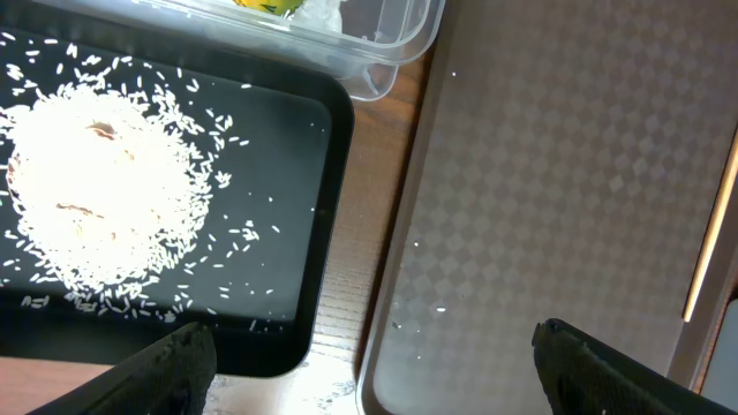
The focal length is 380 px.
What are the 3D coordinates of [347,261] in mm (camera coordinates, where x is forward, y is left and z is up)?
(271, 18, -38)

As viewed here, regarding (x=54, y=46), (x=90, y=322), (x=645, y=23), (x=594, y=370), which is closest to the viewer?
(x=594, y=370)

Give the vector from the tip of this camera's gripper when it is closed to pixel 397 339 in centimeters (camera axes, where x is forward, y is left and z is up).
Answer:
(18.9, -2.0, -6.6)

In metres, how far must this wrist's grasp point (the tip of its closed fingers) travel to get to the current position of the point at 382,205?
0.178

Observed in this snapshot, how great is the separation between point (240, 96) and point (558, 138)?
23.3 centimetres

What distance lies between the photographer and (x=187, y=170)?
241 mm

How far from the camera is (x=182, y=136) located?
23.8 centimetres

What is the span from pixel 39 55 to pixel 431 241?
0.272 meters

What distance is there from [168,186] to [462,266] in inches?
8.42

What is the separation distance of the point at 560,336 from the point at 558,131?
243mm

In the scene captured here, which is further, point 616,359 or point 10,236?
point 10,236

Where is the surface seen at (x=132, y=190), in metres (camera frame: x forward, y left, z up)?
(0.237, 0.153, 0.011)

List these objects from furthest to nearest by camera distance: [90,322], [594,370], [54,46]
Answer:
[90,322] > [54,46] > [594,370]

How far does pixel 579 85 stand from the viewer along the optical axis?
0.928 feet

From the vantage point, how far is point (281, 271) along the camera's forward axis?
26.2cm

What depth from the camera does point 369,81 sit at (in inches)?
9.92

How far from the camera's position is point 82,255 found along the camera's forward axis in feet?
0.777

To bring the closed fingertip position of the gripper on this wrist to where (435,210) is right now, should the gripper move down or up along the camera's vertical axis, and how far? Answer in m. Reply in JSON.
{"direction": "up", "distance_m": 0.032}

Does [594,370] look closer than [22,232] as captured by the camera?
Yes

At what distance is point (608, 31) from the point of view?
28.1 centimetres

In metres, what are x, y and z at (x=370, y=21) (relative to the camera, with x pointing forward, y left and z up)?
(0.248, 0.001, 0.125)

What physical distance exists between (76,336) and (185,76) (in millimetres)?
179

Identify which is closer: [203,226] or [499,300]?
[203,226]

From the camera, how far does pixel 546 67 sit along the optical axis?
0.276 metres

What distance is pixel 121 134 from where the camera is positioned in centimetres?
23.1

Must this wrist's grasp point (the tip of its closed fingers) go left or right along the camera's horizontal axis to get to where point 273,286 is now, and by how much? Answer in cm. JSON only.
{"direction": "left", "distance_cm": 6.8}

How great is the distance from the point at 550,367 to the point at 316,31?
0.183 meters
